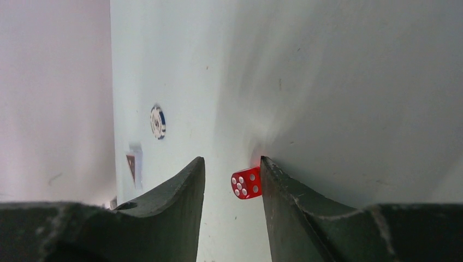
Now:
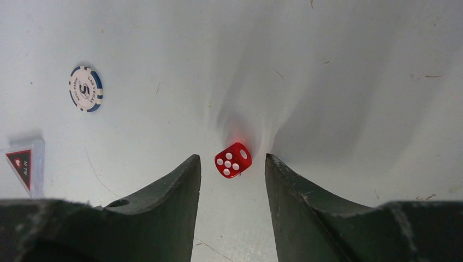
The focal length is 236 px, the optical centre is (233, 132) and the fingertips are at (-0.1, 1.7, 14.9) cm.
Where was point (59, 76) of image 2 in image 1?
[147, 110]
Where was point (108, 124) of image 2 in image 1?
[168, 150]
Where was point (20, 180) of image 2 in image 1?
[131, 175]
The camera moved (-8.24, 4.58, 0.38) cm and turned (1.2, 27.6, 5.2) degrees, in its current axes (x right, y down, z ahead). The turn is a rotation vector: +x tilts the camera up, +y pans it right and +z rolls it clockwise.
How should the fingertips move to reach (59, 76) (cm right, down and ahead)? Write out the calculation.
Same point in image 1: (147, 110)
Lens distortion: small
With the camera's turn undone = (147, 110) rotated by (-1.2, -27.6, -5.2) degrees = (-28, 125)
Disparity in x = -28 - 59 = -87 px
Pixels from centre = -28 - 233 = -261 px
Depth = (focal length * move right - pixels from centre * move ahead) / disparity = (236 * (-8.24) - (-261) * 0.38) / (-87) = (-1944.64 - (-99.18)) / (-87) = -1845.46 / (-87) = 21.2 cm
Right of the camera: about -15.9 cm
Down from the camera: about -5.0 cm
From the fingertips = (right, down, depth) - fingertips = (-15.9, -5.0, 21.2) - (-0.1, 1.7, 14.9) = (-15.8, -6.7, 6.3) cm
Is that point where the fingertips would close? no
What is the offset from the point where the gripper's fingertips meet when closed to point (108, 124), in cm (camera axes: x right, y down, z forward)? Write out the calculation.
Same point in image 1: (168, 150)
Lens distortion: small
With the camera's turn undone = (168, 150) rotated by (-1.2, -27.6, -5.2) degrees = (16, 176)
Disparity in x = 16 - 108 = -92 px
Pixels from centre = 16 - 233 = -217 px
Depth = (focal length * move right - pixels from centre * move ahead) / disparity = (236 * (-8.24) - (-217) * 0.38) / (-92) = (-1944.64 - (-82.46)) / (-92) = -1862.18 / (-92) = 20.2 cm
Right of the camera = (x - centre x) * depth / focal length = (108 - 233) * 20.2 / 236 = -10.7 cm
Down from the camera = (y - centre y) * depth / focal length = (124 - 132) * 20.2 / 236 = -0.7 cm
From the fingertips = (right, down, depth) - fingertips = (-10.7, -0.7, 20.2) - (-0.1, 1.7, 14.9) = (-10.6, -2.4, 5.3) cm
Is that point where the fingertips would close? no
